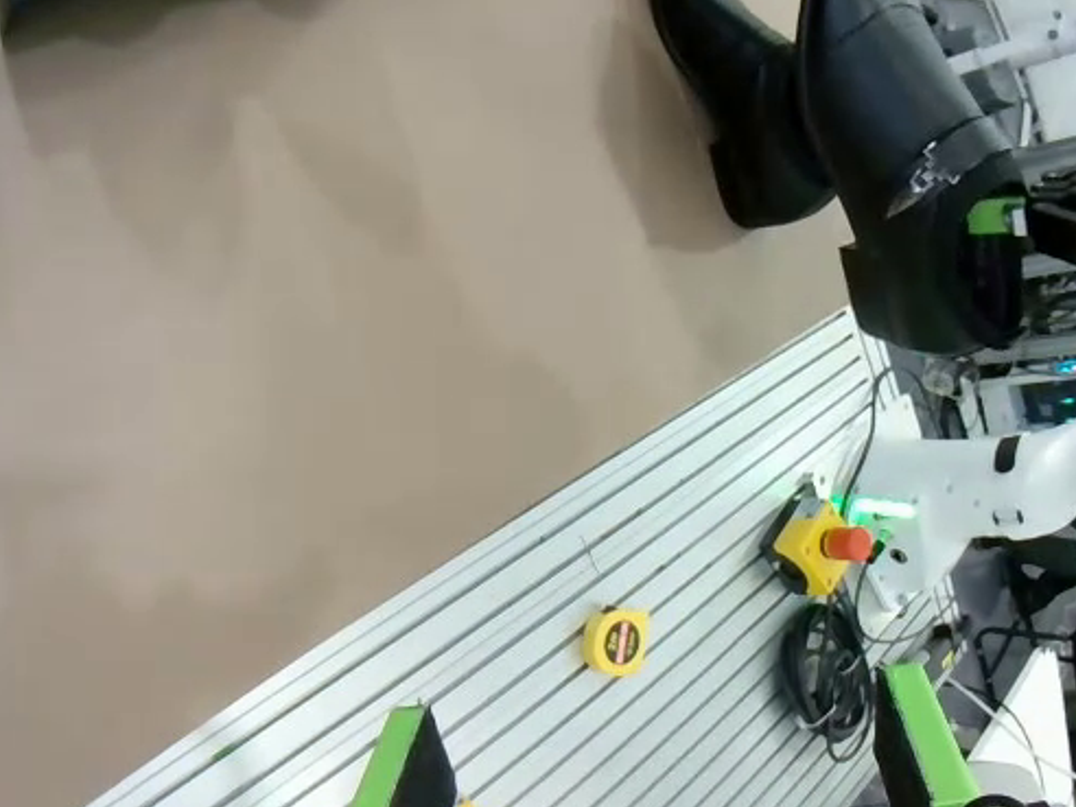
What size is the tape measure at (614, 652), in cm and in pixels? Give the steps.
True size ≈ 6.0 cm
Edges: (614, 609), (614, 676)
Size in the image = 676 − 609 = 67 px
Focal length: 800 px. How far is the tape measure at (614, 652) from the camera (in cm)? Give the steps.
Distance from the camera = focal length × true size ÷ size in the image = 800 × 6.0 ÷ 67 = 71.6 cm
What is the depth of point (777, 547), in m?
0.82
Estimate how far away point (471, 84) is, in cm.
46.1
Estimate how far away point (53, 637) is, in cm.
30.4
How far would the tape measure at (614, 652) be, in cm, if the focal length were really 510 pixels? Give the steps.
Distance from the camera = focal length × true size ÷ size in the image = 510 × 6.0 ÷ 67 = 45.7 cm
